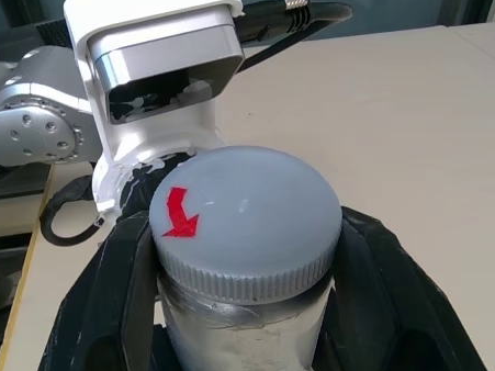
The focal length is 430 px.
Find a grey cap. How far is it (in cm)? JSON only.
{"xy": [245, 220], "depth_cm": 11.0}
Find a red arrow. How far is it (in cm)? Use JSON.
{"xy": [184, 226], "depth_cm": 11.0}
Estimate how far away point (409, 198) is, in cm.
38.0
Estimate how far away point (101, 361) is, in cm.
8.0
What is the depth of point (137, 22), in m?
0.130
